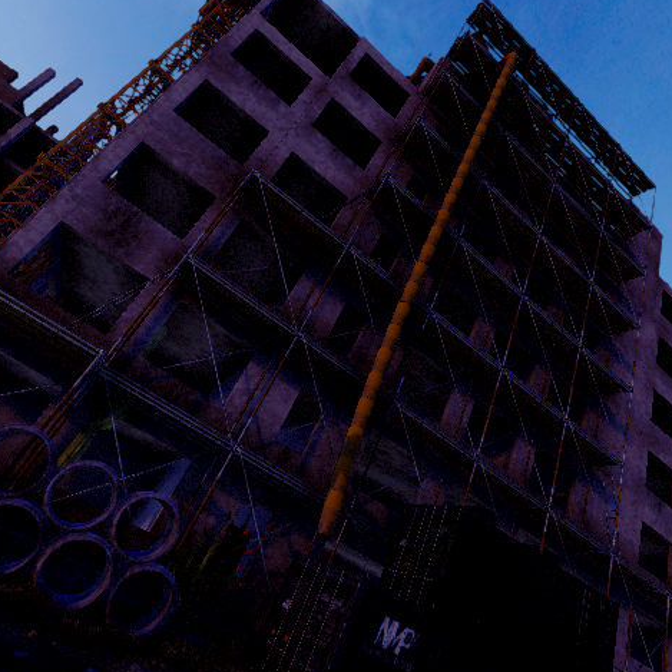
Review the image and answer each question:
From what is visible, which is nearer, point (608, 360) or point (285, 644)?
point (285, 644)

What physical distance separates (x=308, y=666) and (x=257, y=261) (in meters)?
14.5

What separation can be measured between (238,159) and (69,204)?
8.81 meters

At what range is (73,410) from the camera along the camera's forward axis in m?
12.1

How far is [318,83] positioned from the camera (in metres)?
20.2

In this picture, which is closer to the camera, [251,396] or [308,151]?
[251,396]

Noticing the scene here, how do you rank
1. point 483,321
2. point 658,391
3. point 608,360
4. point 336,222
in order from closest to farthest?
point 336,222
point 483,321
point 608,360
point 658,391

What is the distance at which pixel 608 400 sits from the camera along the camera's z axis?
79.6 feet

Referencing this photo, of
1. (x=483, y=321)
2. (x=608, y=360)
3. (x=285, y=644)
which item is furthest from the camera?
(x=608, y=360)

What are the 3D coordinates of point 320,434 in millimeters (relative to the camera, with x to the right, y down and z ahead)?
(-531, 3399, 15631)

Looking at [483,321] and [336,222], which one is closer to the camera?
[336,222]

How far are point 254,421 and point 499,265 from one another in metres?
14.9

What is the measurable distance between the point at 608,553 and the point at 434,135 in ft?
62.3

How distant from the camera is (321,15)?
73.3 ft

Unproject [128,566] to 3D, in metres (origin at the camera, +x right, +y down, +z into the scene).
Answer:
(-3.75, 4.18, 8.18)

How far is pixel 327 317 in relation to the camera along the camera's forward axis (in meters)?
17.1

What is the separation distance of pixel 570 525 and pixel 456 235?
1245 cm

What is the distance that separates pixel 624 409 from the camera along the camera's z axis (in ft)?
81.3

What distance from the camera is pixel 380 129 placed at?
21362 mm

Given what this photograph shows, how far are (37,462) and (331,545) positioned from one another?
12955 millimetres

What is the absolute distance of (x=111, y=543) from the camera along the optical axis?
7.98 m

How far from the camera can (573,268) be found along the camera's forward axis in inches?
903

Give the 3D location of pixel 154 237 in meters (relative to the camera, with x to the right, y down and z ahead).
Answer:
(-5.81, -3.15, 14.74)
